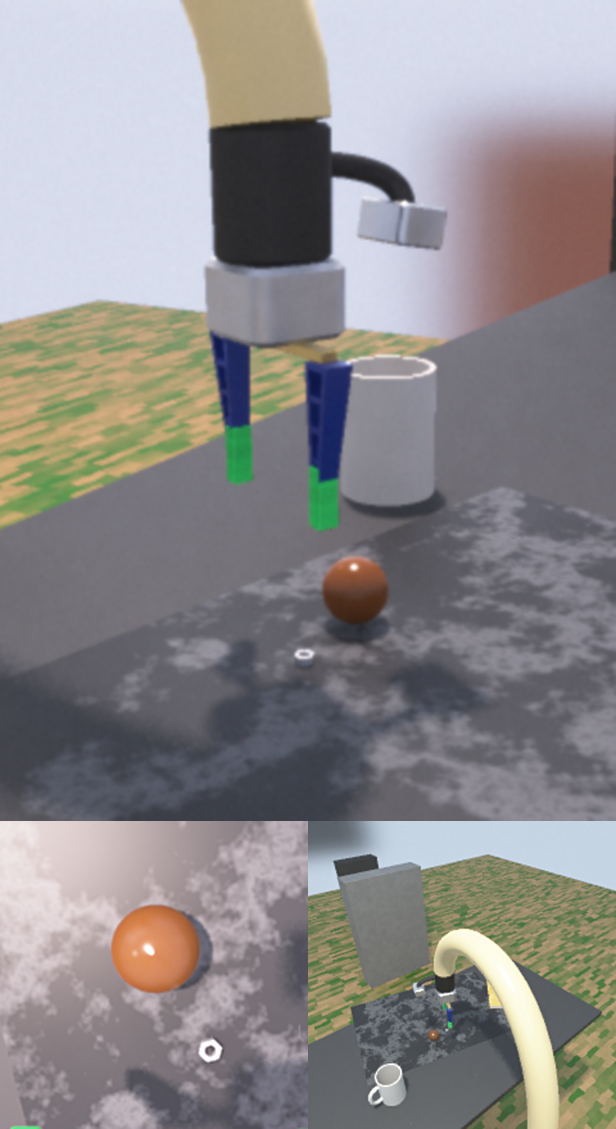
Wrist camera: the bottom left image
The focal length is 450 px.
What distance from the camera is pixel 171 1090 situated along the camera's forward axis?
9.34 inches

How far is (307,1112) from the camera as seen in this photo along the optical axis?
23.7 cm

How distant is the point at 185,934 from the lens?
0.19 meters

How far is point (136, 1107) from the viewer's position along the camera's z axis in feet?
0.79
